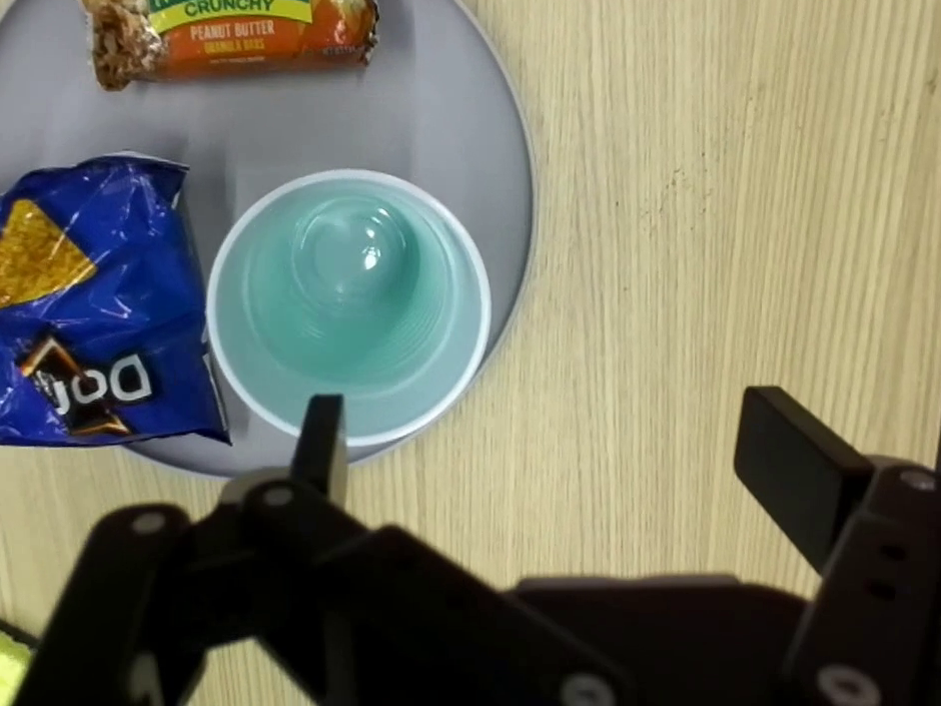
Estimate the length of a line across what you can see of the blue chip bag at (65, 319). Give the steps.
True size ≈ 11.8 cm
Edge pixels: (42, 170), (85, 445)
Apparent size = sqrt((85 - 42)^2 + (445 - 170)^2) = 278 px
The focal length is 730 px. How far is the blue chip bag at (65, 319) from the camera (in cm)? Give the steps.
Depth = focal length * true size / apparent size = 730 * 11.8 / 278 = 31.0 cm
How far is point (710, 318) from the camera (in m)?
0.370
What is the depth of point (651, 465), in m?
0.390
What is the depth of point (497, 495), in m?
0.392
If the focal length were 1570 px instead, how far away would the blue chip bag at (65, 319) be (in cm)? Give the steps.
Depth = focal length * true size / apparent size = 1570 * 11.8 / 278 = 66.6 cm
